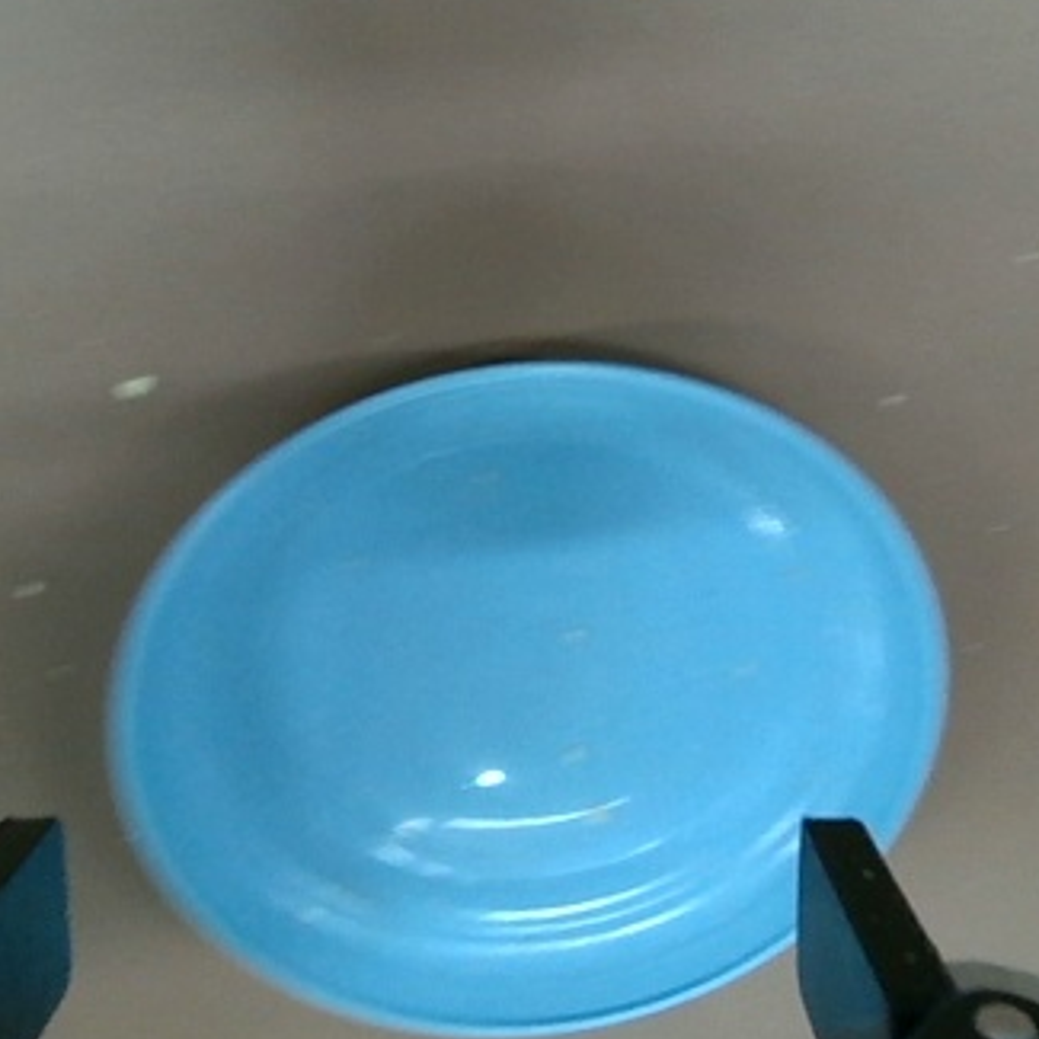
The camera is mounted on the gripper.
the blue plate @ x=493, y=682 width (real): 20.2cm
